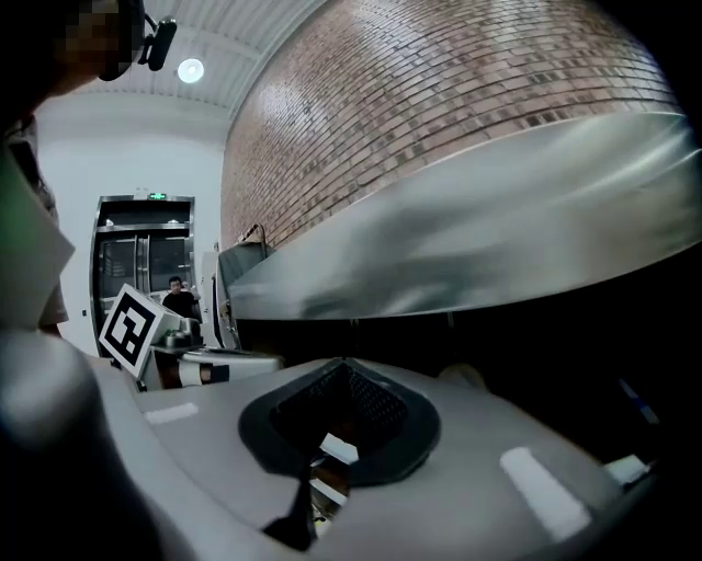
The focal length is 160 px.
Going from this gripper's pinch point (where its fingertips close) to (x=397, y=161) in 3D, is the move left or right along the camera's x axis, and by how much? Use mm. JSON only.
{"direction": "right", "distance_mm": 209}

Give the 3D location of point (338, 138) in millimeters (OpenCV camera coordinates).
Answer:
(-48, -756, 738)

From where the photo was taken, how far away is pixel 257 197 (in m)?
1.431

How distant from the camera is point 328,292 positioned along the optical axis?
0.128 m

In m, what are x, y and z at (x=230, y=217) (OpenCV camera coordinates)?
(-1.783, -0.927, 2.142)

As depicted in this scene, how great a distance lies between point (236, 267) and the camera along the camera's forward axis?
807 mm

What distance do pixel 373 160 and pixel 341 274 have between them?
29.12 inches

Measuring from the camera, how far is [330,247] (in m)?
0.122

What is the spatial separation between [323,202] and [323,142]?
1.263ft

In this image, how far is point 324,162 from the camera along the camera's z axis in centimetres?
81.8

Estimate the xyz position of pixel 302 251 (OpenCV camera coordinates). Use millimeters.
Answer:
(-41, -24, 145)

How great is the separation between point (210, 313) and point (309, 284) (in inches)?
96.39

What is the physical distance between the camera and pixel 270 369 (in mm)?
143

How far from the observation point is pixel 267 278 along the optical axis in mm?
196

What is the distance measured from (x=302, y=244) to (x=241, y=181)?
8.011 feet

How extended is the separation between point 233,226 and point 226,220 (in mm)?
550

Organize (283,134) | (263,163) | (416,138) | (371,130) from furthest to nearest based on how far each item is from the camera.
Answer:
(263,163)
(283,134)
(371,130)
(416,138)

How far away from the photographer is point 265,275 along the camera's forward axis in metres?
0.197

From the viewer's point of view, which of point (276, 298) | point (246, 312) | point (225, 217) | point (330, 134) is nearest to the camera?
point (276, 298)

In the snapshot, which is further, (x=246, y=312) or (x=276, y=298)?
(x=246, y=312)

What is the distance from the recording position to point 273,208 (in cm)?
121.4

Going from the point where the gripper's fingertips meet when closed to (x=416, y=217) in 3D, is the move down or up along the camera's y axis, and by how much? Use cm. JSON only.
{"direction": "up", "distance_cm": 8.5}

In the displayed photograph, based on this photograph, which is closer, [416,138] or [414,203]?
[414,203]

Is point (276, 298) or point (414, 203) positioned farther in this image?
point (276, 298)

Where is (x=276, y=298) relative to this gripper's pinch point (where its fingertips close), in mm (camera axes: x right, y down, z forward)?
(-75, -29, 77)

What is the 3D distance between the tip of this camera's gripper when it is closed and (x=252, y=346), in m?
0.332
